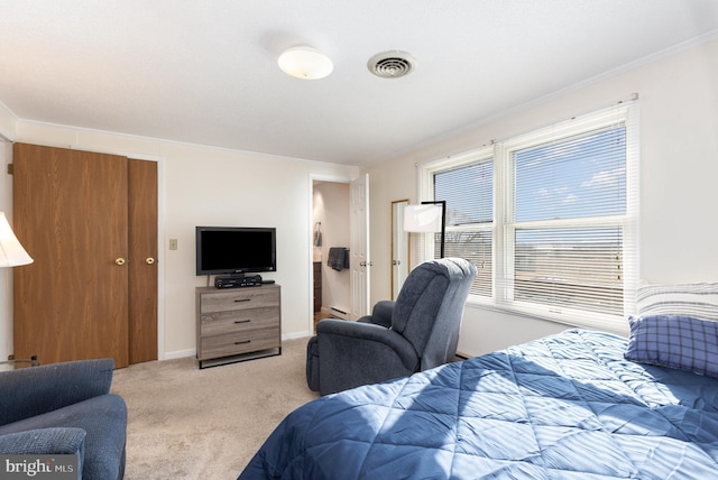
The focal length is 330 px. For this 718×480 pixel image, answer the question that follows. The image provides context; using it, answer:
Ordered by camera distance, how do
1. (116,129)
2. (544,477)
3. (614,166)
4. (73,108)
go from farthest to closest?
(116,129) > (73,108) > (614,166) > (544,477)

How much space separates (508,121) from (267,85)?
2.04 metres

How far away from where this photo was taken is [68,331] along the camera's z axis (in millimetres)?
3002

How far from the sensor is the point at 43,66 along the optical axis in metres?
2.06

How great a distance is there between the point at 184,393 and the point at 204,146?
2.57 m

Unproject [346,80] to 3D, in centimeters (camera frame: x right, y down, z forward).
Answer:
(-9, -110, 227)

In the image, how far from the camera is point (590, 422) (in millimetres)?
1008

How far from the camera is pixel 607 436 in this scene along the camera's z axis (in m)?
0.93

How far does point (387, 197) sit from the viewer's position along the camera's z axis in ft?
14.1

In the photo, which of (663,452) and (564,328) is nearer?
(663,452)

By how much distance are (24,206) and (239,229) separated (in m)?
1.78

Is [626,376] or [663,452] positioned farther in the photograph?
[626,376]

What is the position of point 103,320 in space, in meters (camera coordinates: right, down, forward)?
(-2.43, 0.76, 3.14)

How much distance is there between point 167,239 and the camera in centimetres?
356

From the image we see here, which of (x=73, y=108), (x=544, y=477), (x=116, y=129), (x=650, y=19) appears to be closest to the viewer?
(x=544, y=477)

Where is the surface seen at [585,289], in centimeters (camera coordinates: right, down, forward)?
(167, 37, 243)

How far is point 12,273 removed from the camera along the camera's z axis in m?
2.86

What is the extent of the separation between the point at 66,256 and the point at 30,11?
7.11 ft

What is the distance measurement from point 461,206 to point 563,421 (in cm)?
264

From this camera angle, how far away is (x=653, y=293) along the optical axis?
185 cm

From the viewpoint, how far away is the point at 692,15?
167 centimetres

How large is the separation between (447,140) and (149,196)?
3.19 m

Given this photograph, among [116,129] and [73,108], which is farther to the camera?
[116,129]
